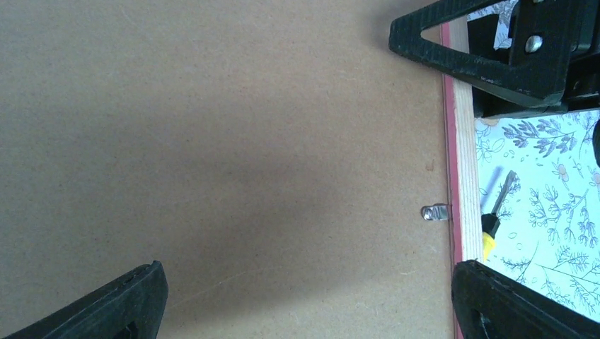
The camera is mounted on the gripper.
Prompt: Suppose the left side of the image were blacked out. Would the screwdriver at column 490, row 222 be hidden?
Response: no

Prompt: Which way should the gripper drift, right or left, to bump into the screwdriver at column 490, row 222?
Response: right

